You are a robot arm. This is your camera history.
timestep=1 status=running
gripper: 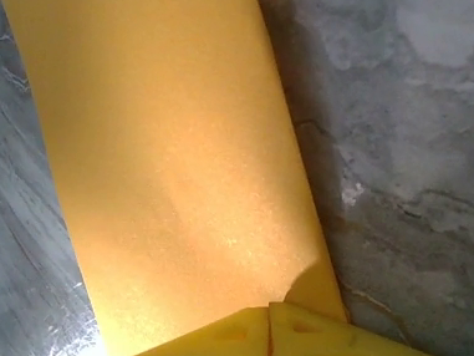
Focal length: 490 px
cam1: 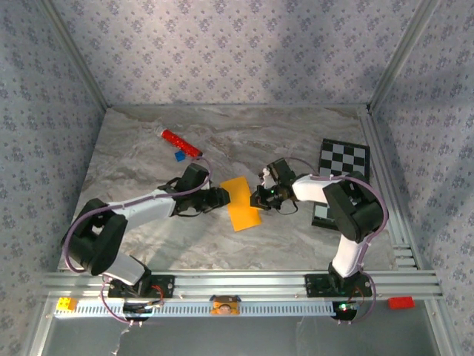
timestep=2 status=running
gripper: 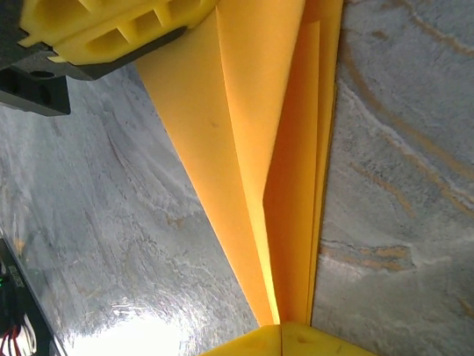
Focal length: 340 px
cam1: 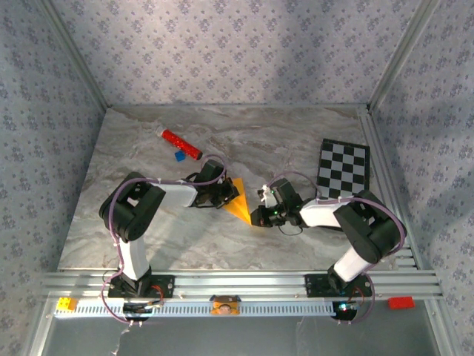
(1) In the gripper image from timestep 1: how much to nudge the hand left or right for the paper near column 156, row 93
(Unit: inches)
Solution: left 0.9
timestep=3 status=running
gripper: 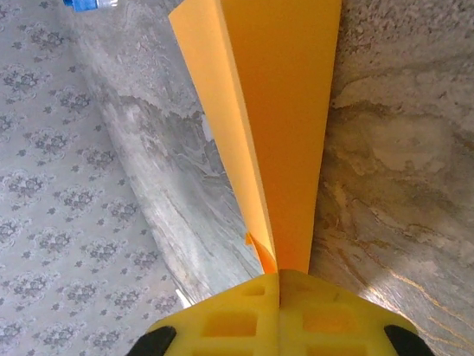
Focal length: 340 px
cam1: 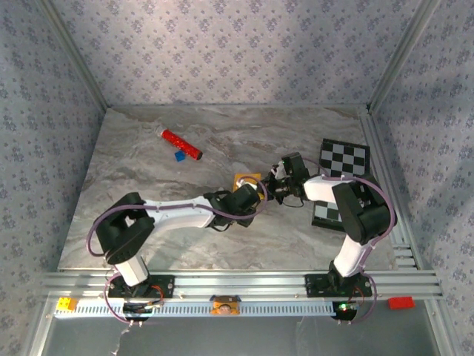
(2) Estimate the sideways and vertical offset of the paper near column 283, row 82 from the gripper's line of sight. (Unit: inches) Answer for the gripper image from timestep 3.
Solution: right 0.1, up 2.0
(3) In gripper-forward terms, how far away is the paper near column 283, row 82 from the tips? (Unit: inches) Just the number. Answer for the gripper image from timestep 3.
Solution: 1.1
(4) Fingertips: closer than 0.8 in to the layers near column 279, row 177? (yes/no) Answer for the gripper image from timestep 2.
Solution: No.
